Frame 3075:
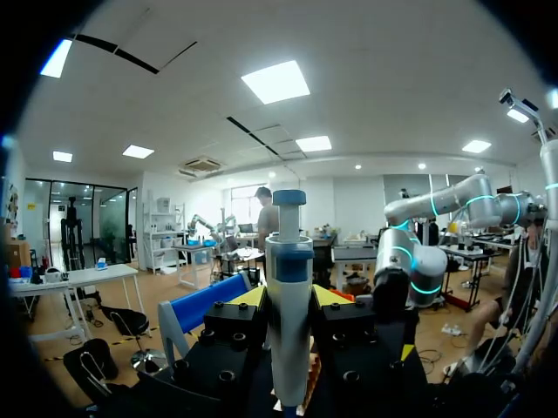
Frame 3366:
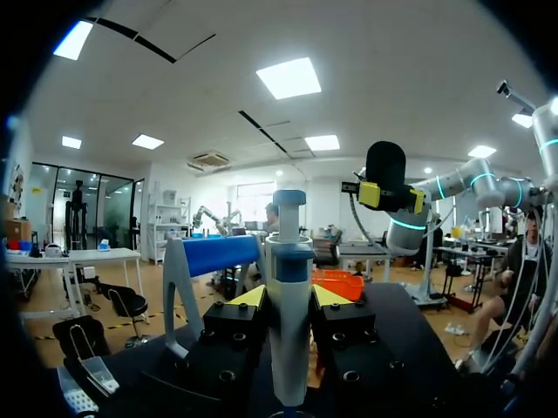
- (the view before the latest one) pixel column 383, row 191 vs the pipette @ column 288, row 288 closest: The pipette @ column 288, row 288
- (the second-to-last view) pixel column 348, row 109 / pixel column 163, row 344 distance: 9.1 feet
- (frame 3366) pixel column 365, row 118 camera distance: 7.7 feet
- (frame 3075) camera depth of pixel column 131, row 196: 13.3 feet
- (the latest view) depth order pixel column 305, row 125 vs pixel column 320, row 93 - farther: Pixel column 305, row 125
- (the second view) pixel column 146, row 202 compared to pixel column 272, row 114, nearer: Pixel column 272, row 114
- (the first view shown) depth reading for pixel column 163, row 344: 0.8 feet
